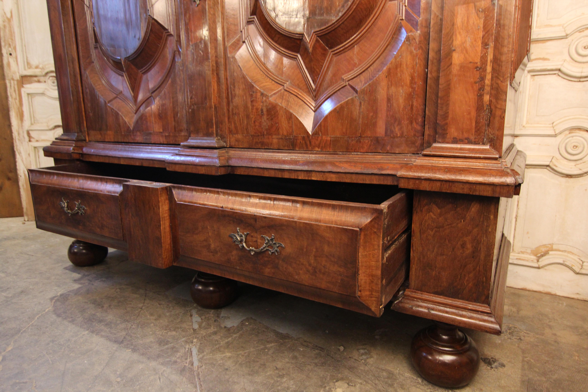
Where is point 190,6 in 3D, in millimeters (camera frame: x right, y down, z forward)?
(-295, -541, 995)

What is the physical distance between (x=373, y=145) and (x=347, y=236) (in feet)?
0.93

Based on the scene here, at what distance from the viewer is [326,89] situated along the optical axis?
89 cm

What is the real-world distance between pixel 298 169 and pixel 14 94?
2289mm

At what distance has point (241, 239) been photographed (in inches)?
31.0

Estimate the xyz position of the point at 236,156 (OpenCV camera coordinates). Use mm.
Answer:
(-167, -114, 1008)

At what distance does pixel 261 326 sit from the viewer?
39.3 inches

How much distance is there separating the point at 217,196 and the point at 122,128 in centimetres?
70

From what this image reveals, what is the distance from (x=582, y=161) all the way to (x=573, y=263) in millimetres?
359

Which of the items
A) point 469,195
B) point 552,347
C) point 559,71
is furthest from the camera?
point 559,71

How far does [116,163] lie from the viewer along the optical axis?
1386 mm

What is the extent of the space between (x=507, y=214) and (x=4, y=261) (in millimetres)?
2083

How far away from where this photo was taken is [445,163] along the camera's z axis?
0.72 metres

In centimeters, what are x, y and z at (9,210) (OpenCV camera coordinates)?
(-191, 10, 234)

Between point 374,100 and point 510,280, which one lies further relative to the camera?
point 510,280

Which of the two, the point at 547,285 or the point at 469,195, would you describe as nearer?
the point at 469,195

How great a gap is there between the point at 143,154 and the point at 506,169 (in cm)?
108

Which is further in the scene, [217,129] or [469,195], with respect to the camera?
[217,129]

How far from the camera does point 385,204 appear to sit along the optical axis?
2.09 ft

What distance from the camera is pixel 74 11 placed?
53.3 inches

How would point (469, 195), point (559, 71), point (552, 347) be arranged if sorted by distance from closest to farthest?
point (469, 195), point (552, 347), point (559, 71)

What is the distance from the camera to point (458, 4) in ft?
2.29

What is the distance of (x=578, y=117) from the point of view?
46.1 inches
